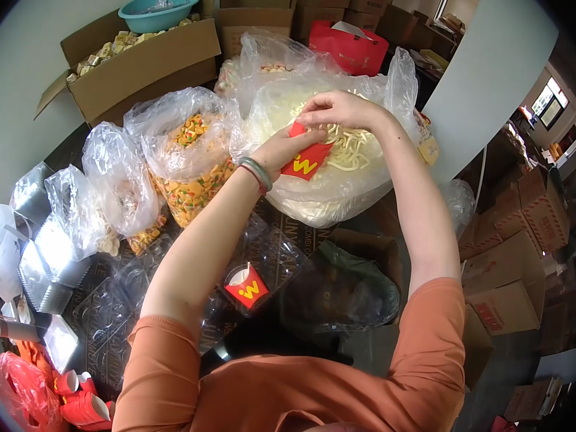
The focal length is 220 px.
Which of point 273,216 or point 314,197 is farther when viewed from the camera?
point 273,216

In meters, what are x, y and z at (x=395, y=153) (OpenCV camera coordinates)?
(0.145, -0.084, 0.264)

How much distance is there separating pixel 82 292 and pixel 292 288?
2.618 feet

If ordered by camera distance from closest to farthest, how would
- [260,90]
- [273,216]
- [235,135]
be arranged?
1. [235,135]
2. [260,90]
3. [273,216]

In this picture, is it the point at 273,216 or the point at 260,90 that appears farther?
the point at 273,216

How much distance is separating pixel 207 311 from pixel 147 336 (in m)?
0.287

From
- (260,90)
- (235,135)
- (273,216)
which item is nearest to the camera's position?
(235,135)

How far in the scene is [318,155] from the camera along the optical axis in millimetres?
355

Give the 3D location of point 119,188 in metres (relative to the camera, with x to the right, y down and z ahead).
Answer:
(-0.416, -0.071, 0.429)

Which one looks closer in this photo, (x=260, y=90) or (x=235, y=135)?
(x=235, y=135)

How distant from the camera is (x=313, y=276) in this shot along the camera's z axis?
3.043 feet

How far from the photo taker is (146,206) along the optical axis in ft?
1.366

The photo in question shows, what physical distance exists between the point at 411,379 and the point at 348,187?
31.1cm

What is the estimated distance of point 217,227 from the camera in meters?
0.271

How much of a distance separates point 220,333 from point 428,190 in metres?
0.491

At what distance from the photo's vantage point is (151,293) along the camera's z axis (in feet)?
0.713

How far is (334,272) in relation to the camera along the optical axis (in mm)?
801

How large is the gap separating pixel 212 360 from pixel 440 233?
677 mm

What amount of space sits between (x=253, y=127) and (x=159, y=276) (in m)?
0.319

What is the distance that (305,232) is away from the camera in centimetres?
56.7

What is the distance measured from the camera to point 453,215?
1071 mm

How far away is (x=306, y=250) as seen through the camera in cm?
55.0

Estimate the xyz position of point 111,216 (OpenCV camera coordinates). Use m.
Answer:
(-0.466, -0.001, 0.449)
